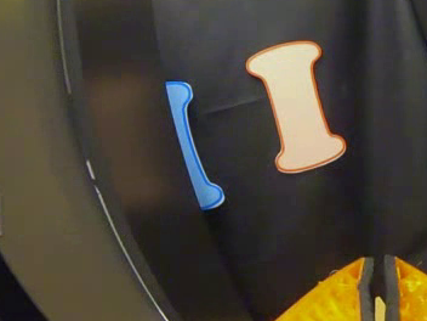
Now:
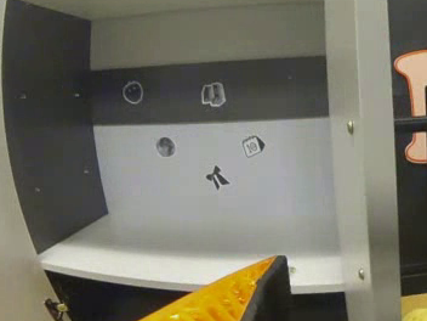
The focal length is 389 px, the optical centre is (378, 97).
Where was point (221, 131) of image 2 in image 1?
hidden
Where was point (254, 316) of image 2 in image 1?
on the gripper
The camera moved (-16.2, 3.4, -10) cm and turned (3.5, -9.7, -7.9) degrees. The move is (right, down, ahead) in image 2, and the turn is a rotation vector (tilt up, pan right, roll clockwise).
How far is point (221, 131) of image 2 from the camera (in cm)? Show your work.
Match in image 1: hidden, so can't triangulate
Depth by eye ≈ 59.3 cm
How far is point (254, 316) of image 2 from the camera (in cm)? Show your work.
Match in image 1: it moves with the camera, so can't triangulate
Depth by eye ≈ 9.6 cm
